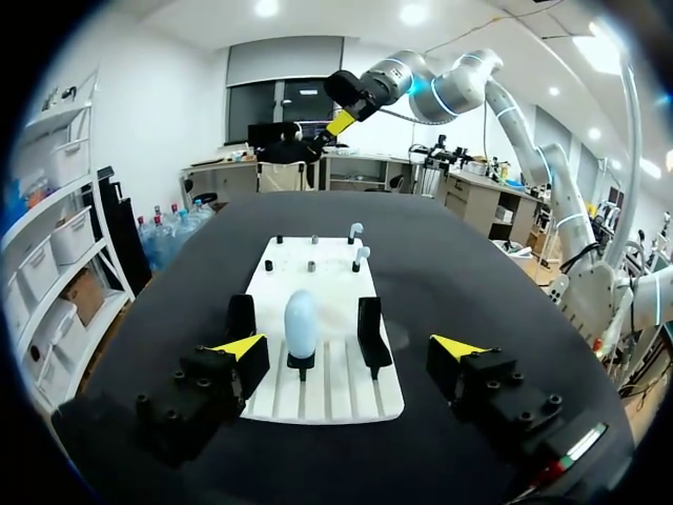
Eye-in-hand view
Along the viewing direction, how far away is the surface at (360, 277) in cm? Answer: Close to 29.1 cm.
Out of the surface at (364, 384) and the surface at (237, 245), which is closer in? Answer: The surface at (364, 384) is nearer.
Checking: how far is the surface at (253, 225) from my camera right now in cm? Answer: That's 43.6 cm.
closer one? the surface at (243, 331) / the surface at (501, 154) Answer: the surface at (243, 331)
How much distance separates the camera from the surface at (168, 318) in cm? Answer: It's roughly 19.7 cm from the lens.
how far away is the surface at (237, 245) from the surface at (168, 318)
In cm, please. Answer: Somewhere around 19.0 cm.
